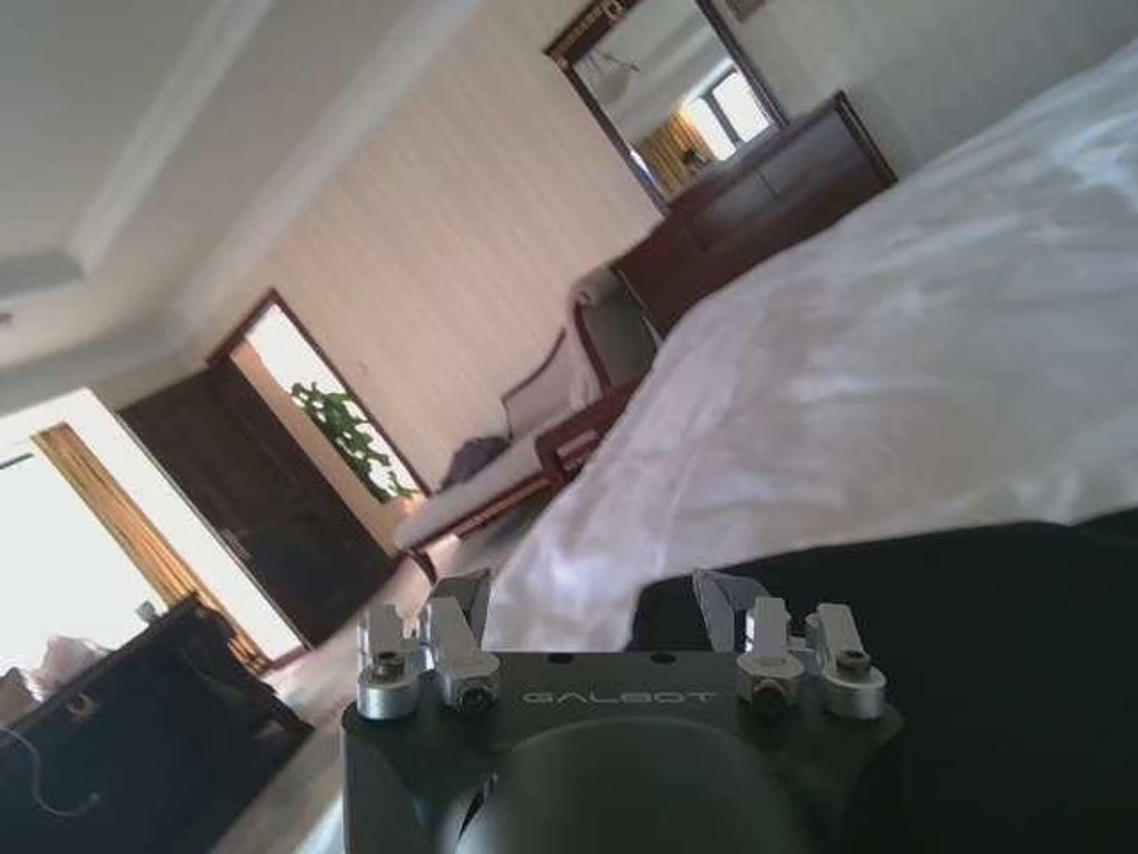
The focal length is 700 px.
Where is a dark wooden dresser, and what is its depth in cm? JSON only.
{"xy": [760, 203], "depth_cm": 289.1}
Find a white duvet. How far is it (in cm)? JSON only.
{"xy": [921, 369], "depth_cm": 50.7}
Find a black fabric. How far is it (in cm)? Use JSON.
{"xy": [480, 452], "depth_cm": 385.4}
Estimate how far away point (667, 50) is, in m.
3.17
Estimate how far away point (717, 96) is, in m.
3.17
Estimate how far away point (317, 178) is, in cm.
408.3
